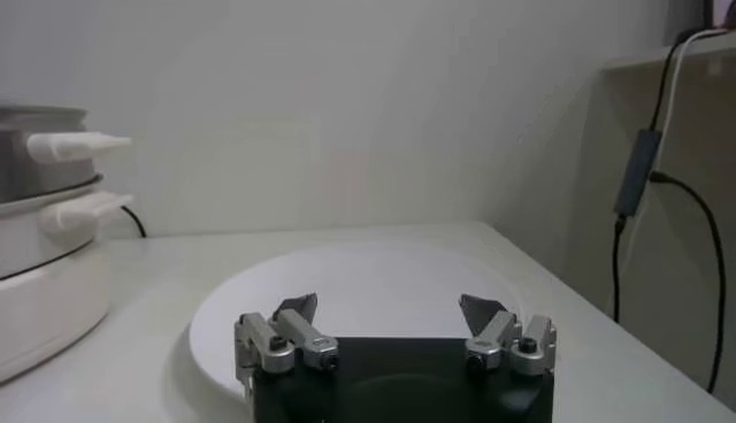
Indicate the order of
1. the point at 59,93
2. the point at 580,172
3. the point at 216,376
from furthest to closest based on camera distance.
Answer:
the point at 580,172, the point at 59,93, the point at 216,376

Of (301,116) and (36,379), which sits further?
(301,116)

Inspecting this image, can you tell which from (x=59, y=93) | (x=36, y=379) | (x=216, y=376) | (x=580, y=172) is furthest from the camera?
(x=580, y=172)

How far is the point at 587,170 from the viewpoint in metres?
0.736

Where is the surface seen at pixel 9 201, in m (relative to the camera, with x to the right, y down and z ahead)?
(-0.283, -0.009, 0.292)

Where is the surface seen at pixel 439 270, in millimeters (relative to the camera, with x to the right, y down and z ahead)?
(87, 74, 487)

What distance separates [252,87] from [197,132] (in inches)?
4.90

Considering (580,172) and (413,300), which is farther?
(580,172)

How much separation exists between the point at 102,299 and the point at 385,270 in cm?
32.0

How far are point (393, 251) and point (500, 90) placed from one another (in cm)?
37.0

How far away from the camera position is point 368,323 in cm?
38.5

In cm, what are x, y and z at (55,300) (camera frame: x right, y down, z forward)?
(-28.2, 7.8, 33.2)

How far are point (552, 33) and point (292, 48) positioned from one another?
0.456m

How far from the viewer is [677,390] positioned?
0.285 m

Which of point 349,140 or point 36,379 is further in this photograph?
point 349,140

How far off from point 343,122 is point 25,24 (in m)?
0.526

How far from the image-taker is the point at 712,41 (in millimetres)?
502

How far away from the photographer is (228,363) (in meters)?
0.298

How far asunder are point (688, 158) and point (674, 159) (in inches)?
0.78

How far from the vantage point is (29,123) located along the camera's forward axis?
1.006 ft

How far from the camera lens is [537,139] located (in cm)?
70.9

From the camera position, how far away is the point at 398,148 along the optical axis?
687 mm

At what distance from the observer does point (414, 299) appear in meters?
0.431
